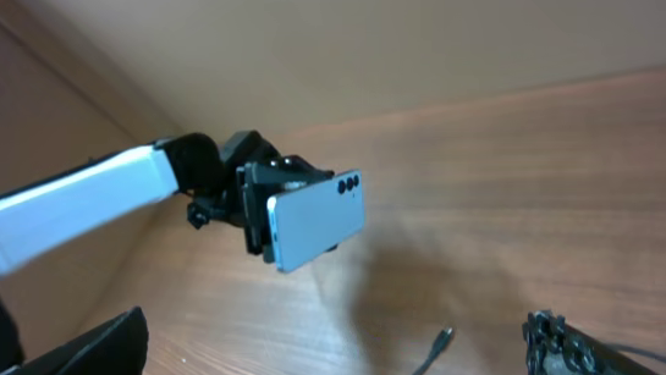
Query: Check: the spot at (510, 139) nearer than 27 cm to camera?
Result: No
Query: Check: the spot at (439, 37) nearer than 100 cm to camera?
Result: Yes
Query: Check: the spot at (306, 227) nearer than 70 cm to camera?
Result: Yes
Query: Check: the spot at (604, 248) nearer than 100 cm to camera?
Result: Yes
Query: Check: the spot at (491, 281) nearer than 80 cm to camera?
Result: Yes
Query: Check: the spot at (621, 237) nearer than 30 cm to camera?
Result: No
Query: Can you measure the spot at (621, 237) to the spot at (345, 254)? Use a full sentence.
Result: The estimated distance from the spot at (345, 254) to the spot at (621, 237) is 35.9 cm.
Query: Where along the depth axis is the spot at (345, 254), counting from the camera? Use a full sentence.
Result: The spot at (345, 254) has a depth from the camera of 62.2 cm.
